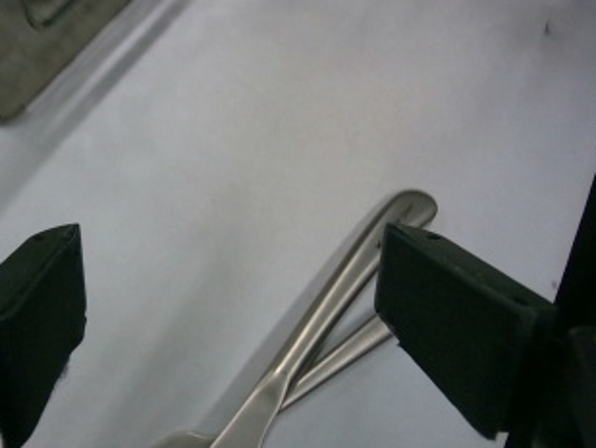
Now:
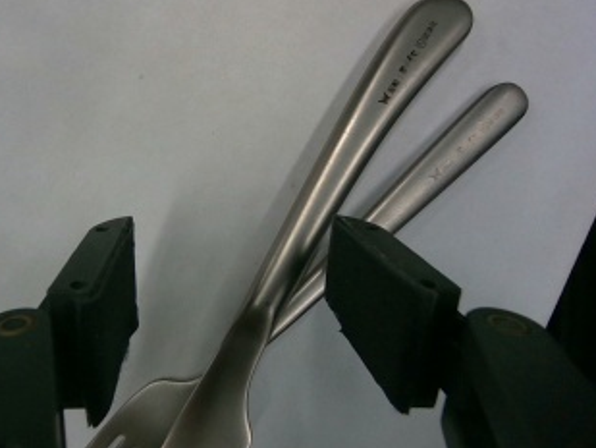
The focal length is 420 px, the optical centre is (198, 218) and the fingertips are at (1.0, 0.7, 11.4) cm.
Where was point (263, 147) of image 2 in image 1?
[290, 263]
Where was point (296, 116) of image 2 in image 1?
[315, 247]
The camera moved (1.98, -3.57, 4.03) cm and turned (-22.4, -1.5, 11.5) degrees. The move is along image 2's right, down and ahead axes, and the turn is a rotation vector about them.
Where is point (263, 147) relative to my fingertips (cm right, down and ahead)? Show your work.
Match in image 1: (290, 263)
Lens distortion: small
Corrected for the turn = (290, 263) rotated by (22.4, 1.5, -11.5) degrees = (296, 74)
Shift in y = 74 - 147 = -73 px
Pixels from centre = 74 - 218 = -144 px
Depth = (focal length * move down - pixels from centre * move ahead) / shift = (420 * (-3.57) - (-144) * 4.03) / (-73) = (-1499.4 - (-580.32)) / (-73) = -919.08 / (-73) = 12.6 cm
Right of the camera = (x - centre x) * depth / focal length = (263 - 198) * 12.6 / 420 = 1.9 cm
Down from the camera = (y - centre y) * depth / focal length = (147 - 218) * 12.6 / 420 = -2.1 cm
Offset = (right, down, depth) - fingertips = (1.9, -2.1, 12.6) - (1.0, 0.7, 11.4) = (0.9, -2.8, 1.2) cm
If I closed now, would that point be between the fingertips? no
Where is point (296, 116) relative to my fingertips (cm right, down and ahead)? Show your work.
Match in image 1: (315, 247)
Lens distortion: small
Corrected for the turn = (315, 247) rotated by (22.4, 1.5, -11.5) degrees = (321, 51)
Shift in y = 51 - 116 = -65 px
Pixels from centre = 51 - 218 = -167 px
Depth = (focal length * move down - pixels from centre * move ahead) / shift = (420 * (-3.57) - (-167) * 4.03) / (-65) = (-1499.4 - (-673.01)) / (-65) = -826.39 / (-65) = 12.7 cm
Right of the camera = (x - centre x) * depth / focal length = (296 - 198) * 12.7 / 420 = 3.0 cm
Down from the camera = (y - centre y) * depth / focal length = (116 - 218) * 12.7 / 420 = -3.1 cm
Offset = (right, down, depth) - fingertips = (3.0, -3.1, 12.7) - (1.0, 0.7, 11.4) = (2.0, -3.8, 1.3) cm
If I closed now, would that point be between the fingertips? no
